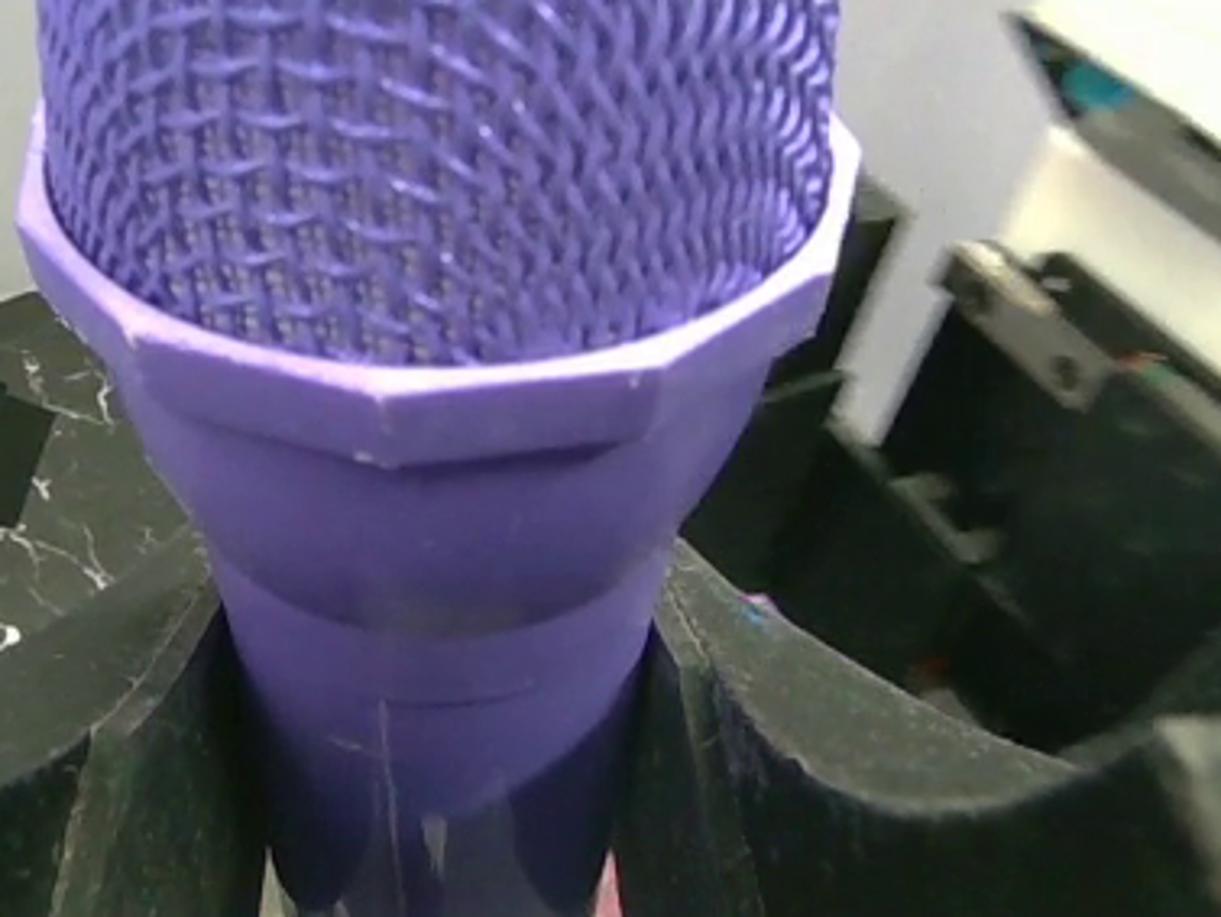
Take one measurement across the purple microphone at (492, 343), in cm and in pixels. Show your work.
Real size ≈ 4.0 cm
Endpoints: (92, 343), (788, 343)
Apparent size = 788 - 92 = 696 px
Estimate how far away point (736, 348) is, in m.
0.071
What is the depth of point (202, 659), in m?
0.093
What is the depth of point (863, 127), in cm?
86.7
